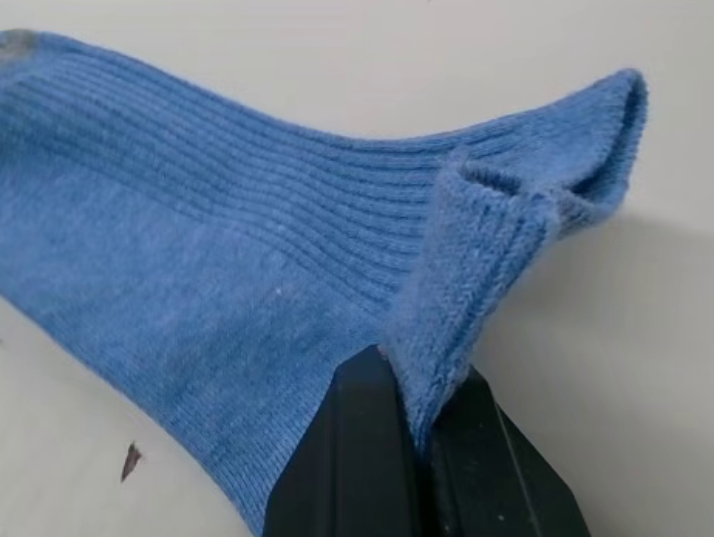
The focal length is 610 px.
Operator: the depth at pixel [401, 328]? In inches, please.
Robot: ~3.5 inches.
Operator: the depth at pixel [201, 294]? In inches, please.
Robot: ~4.7 inches.
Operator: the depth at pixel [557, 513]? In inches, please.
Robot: ~2.4 inches.
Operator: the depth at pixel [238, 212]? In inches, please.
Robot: ~5.2 inches.
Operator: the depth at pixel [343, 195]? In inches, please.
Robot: ~4.9 inches.
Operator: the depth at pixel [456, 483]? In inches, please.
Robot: ~2.4 inches.
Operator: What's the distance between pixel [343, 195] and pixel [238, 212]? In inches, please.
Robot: ~0.9 inches.
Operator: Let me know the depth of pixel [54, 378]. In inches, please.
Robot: ~4.9 inches.
